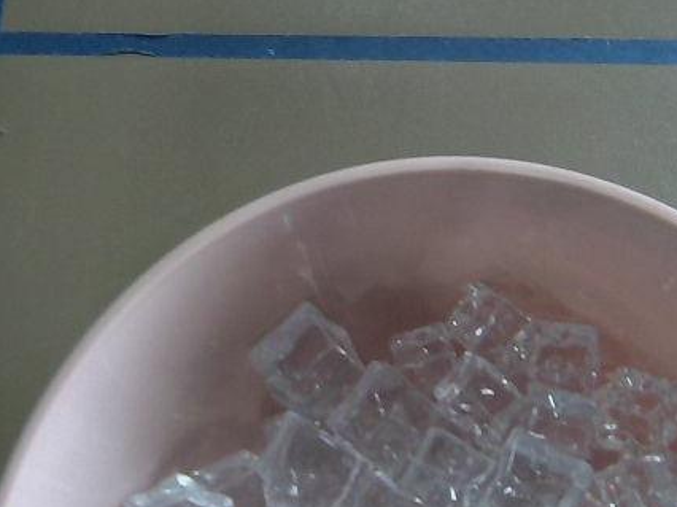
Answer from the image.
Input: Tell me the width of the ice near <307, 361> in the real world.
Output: Roughly 2.8 cm
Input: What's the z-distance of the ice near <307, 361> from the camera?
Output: Roughly 21.5 cm
